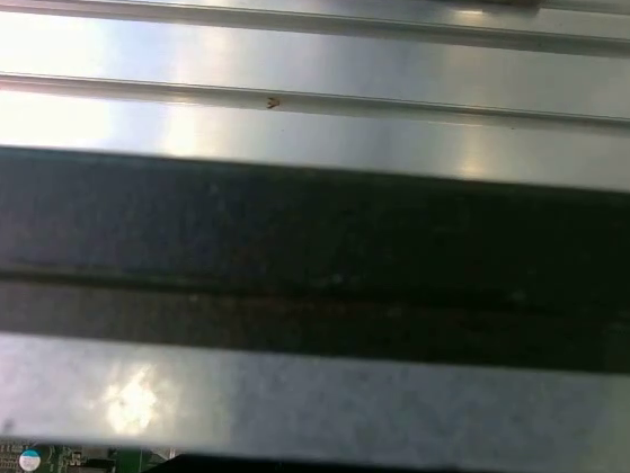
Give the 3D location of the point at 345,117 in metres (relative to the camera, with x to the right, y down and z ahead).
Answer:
(0.014, -0.057, 0.215)

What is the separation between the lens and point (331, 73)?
21.4cm

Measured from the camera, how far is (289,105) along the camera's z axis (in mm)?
217

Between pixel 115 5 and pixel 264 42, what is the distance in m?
0.074

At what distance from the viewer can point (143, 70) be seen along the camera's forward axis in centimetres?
20.9

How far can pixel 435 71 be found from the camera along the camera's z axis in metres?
0.216

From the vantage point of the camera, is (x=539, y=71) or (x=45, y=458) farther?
(x=539, y=71)

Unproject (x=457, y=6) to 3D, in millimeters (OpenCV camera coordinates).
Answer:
(69, -112, 218)

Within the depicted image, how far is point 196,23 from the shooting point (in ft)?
0.700

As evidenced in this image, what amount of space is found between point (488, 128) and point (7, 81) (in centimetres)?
23.2

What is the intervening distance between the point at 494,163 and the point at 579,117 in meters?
0.047

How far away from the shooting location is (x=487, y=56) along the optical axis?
8.58 inches

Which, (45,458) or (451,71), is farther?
(451,71)

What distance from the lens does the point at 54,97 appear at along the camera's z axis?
0.675 ft

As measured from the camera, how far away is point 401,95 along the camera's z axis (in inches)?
8.45

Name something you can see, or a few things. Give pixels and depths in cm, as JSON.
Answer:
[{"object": "slatted metal table", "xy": [302, 50], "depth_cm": 21.4}]

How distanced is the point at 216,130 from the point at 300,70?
0.049 m
